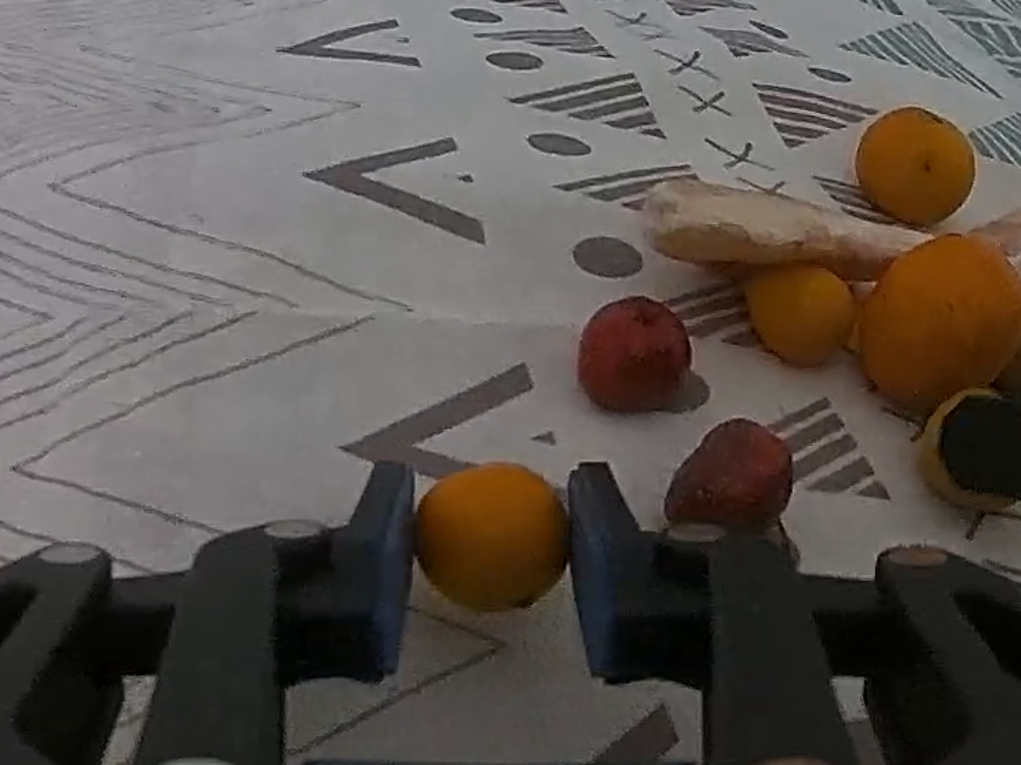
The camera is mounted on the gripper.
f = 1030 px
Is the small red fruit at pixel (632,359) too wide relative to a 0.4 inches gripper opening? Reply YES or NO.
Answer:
YES
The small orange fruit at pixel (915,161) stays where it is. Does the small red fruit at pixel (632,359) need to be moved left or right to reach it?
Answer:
right
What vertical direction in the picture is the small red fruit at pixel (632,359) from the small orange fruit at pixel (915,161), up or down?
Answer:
down
